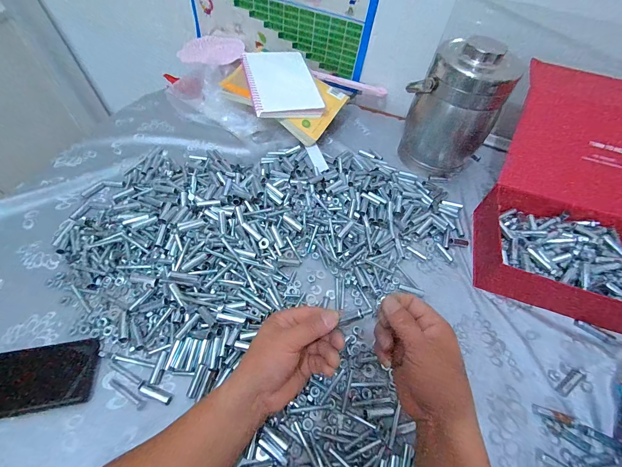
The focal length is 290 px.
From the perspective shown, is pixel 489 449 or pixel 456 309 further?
pixel 456 309

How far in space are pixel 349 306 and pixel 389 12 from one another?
62.3 cm

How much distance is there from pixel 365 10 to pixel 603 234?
0.636 m

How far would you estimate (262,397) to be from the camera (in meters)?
0.294

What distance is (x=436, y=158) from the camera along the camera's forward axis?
0.620m

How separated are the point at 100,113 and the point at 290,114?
97.6 cm

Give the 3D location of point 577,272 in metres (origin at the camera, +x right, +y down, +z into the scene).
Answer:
(0.414, 0.061, 0.451)

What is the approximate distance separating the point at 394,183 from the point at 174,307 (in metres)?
0.450

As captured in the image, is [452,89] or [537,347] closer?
[537,347]

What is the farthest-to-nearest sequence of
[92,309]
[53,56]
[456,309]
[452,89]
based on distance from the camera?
[53,56], [452,89], [456,309], [92,309]

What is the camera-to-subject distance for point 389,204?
21.64 inches

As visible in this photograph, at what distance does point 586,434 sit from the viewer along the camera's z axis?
0.369 metres

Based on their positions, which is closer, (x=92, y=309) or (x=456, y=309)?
(x=92, y=309)

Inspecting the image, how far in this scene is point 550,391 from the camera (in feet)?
1.316

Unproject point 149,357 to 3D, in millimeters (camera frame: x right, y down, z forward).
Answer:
(-214, 164, 383)

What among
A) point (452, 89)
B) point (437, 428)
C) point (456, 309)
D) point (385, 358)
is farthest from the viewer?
point (452, 89)

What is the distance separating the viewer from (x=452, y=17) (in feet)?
1.930

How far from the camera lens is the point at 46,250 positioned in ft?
1.527

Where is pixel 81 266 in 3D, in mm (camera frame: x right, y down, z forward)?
(-349, 49, 440)

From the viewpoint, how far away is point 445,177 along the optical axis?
0.637 metres

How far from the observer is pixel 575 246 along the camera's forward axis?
0.471 metres

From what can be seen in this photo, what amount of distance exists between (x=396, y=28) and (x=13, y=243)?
2.746 feet

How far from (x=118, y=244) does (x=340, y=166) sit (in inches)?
16.61
